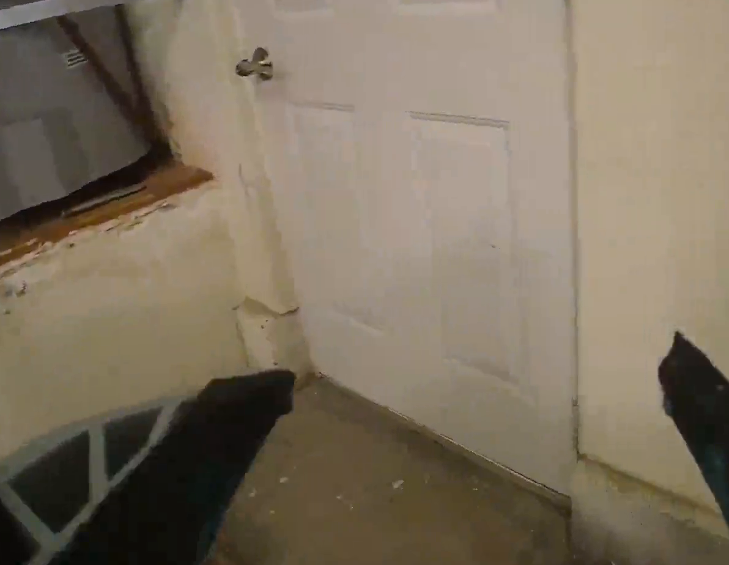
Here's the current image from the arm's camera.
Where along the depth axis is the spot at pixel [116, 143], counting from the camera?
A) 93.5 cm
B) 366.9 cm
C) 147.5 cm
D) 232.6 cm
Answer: C
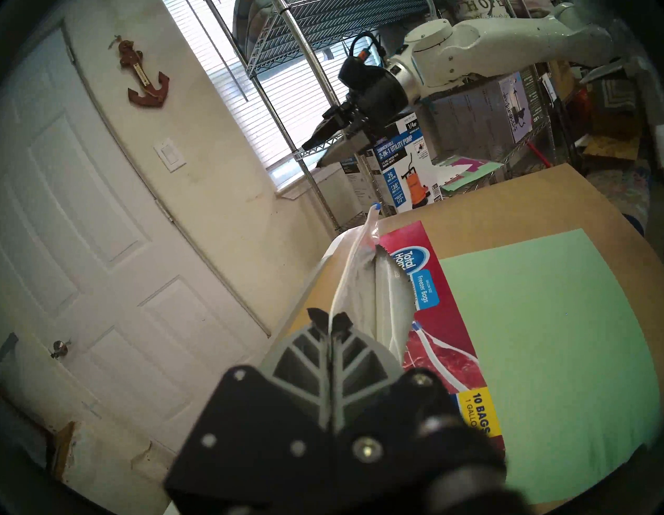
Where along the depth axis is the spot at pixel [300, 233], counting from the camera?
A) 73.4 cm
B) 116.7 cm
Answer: B
